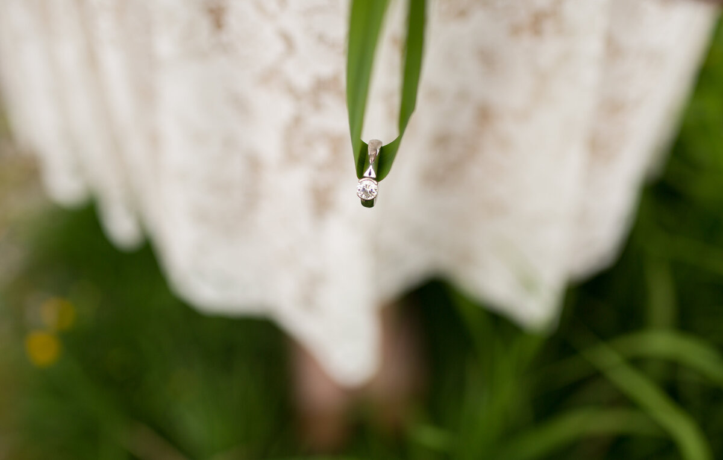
At its longest, the ring setting near (369, 177) measures roughly 2.0 cm.
The camera depth at the ring setting near (369, 177) is 20.8 cm.
